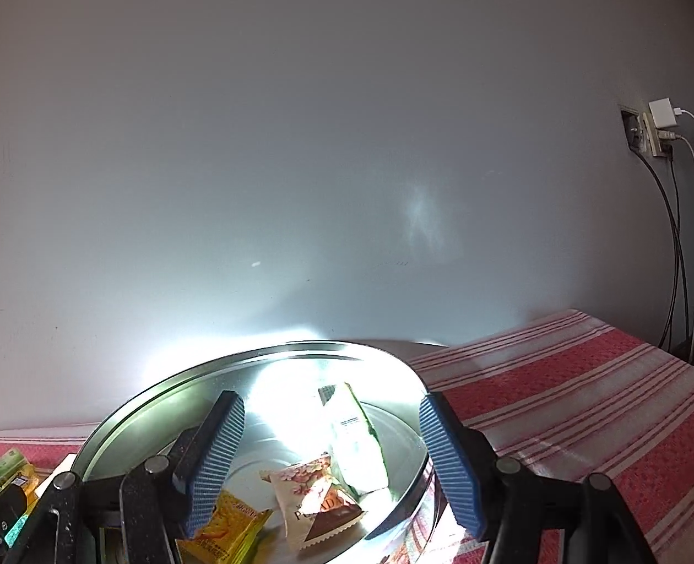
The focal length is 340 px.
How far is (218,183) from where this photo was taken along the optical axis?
315 mm

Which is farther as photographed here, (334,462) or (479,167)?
(479,167)

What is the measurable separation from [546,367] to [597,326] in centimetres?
13.4

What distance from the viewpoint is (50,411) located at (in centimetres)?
33.3

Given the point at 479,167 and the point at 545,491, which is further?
the point at 479,167

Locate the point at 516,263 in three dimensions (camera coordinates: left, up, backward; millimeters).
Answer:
(-212, 26, -387)

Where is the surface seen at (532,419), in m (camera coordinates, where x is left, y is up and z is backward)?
(-0.158, -0.112, -0.239)

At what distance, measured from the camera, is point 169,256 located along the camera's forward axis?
0.324 meters

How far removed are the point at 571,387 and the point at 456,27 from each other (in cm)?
41.4

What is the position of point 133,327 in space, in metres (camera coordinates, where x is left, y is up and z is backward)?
(0.246, -0.049, -0.335)

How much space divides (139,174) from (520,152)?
0.435 m

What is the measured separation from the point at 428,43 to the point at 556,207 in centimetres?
25.9

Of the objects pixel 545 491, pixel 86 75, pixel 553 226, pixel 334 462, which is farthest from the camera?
pixel 553 226

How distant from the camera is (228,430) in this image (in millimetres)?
97

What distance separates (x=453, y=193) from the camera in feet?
1.160

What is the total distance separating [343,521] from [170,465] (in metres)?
0.136

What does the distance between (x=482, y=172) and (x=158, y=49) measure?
0.387 m

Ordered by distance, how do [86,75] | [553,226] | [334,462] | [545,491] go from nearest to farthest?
[545,491] → [334,462] → [86,75] → [553,226]

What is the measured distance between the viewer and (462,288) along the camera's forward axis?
380 millimetres

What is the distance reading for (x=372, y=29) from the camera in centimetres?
29.7

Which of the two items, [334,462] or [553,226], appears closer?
[334,462]

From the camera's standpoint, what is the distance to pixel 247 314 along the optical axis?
1.146 ft

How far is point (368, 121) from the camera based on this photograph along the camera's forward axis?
0.322 m
